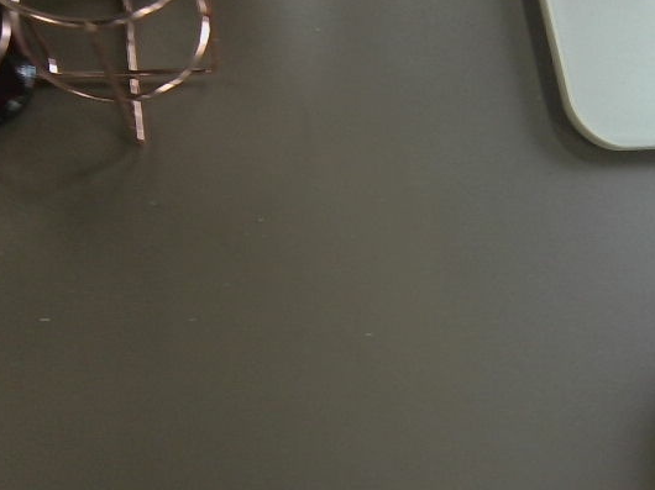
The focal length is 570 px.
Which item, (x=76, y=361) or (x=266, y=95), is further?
(x=266, y=95)

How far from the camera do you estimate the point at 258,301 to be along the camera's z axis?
0.315 meters

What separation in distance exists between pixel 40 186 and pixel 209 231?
9.2cm

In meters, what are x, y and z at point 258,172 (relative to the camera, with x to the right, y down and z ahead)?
(-0.039, -0.042, 0.331)

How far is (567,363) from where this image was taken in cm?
33.1

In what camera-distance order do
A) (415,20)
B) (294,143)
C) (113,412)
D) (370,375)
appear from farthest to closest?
(415,20)
(294,143)
(370,375)
(113,412)

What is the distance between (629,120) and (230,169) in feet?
0.870

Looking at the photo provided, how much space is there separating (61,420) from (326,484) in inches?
5.41

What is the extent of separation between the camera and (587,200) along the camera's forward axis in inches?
14.25

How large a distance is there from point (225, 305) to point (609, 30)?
322 mm

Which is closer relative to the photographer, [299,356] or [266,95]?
[299,356]

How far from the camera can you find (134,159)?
1.058 ft

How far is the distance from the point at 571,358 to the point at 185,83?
27.6 centimetres

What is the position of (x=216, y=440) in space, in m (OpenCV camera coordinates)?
(-0.057, 0.100, 0.297)

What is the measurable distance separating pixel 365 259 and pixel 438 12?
177 millimetres

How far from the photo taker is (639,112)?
38.2 centimetres

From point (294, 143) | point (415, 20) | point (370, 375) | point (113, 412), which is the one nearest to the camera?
point (113, 412)

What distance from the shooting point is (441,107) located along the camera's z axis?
0.362 metres

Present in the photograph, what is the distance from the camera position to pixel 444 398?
12.57 inches

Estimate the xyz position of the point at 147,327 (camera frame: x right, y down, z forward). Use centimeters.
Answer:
(-9.4, 4.3, 30.3)

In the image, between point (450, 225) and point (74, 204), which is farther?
point (450, 225)

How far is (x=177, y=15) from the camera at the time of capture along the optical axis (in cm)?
34.7

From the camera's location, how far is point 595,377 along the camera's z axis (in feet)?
1.088
